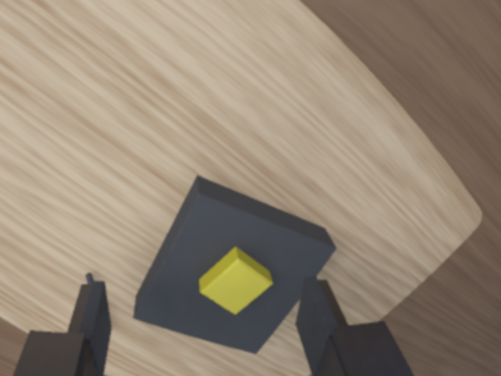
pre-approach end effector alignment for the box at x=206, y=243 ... Right 0.2 cm, then up 1.0 cm
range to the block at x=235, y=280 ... 18.1 cm
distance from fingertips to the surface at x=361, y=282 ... 11.6 cm
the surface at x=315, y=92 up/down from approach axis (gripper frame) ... Up 7.6 cm
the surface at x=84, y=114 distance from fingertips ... 9.9 cm
